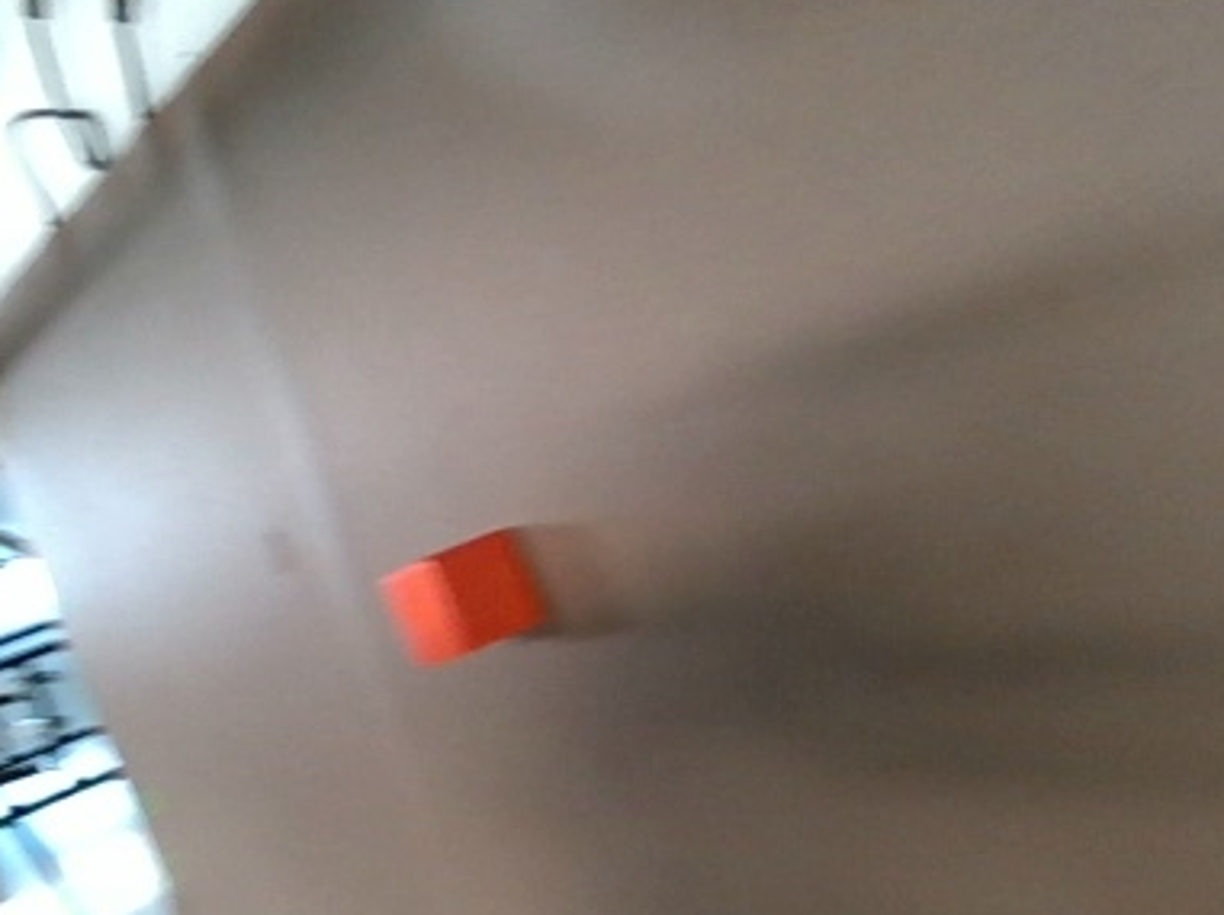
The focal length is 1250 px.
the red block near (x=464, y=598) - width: 5.0 centimetres.
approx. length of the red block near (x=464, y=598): 7.1 centimetres.
